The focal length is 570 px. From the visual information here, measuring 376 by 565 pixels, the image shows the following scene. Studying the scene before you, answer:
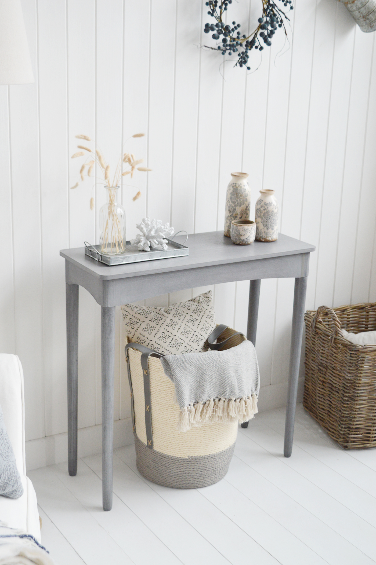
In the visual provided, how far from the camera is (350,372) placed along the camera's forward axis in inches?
89.0

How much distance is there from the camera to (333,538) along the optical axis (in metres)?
1.83

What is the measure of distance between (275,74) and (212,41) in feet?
1.02

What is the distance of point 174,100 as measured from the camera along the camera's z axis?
2.06m

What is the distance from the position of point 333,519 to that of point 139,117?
1.53 m

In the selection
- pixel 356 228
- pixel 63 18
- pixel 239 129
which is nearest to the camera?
pixel 63 18

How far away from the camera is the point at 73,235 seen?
2.01 metres

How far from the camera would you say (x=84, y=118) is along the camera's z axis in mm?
1919

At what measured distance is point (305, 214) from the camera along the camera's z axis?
2502 mm

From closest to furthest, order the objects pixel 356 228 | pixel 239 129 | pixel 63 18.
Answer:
pixel 63 18 < pixel 239 129 < pixel 356 228

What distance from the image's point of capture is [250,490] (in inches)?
81.6

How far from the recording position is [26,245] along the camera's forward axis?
1.93m

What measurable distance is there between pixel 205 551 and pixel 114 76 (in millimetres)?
1564

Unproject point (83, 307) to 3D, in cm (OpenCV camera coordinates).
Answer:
(-38, 9, 211)

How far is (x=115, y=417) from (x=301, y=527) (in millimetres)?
823

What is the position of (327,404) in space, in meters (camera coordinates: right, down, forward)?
(0.59, 0.52, 2.43)

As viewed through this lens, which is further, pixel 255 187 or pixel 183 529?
pixel 255 187

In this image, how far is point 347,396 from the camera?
2.30 metres

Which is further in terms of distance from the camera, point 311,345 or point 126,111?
point 311,345

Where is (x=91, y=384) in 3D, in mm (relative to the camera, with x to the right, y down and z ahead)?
(-370, 392, 2197)

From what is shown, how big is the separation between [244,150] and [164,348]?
853 mm

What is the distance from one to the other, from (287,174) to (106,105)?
84 centimetres

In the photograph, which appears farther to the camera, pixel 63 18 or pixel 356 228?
pixel 356 228
